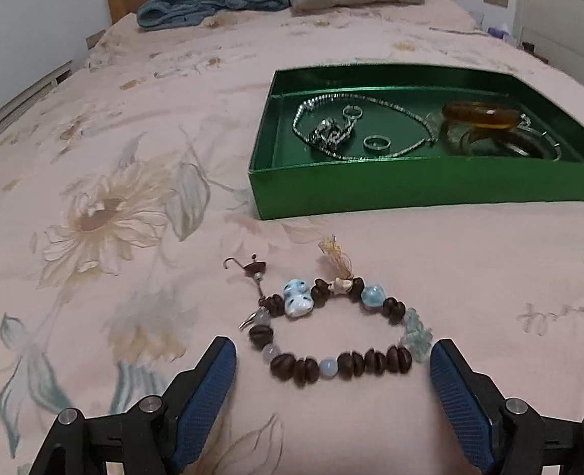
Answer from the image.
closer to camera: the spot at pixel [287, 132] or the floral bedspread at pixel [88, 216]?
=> the floral bedspread at pixel [88, 216]
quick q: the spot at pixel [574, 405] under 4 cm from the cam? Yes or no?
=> no
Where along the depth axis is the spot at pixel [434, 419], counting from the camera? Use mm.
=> 94 mm
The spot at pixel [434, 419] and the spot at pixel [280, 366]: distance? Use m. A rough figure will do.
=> 0.07 m
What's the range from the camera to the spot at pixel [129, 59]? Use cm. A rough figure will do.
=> 95 cm
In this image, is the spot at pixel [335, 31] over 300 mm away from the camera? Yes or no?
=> yes
